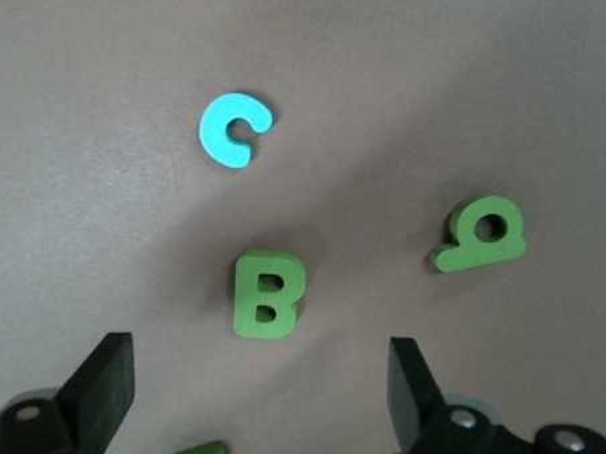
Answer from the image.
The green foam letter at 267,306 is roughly 0.024m across.
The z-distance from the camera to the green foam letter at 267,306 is 0.194m.
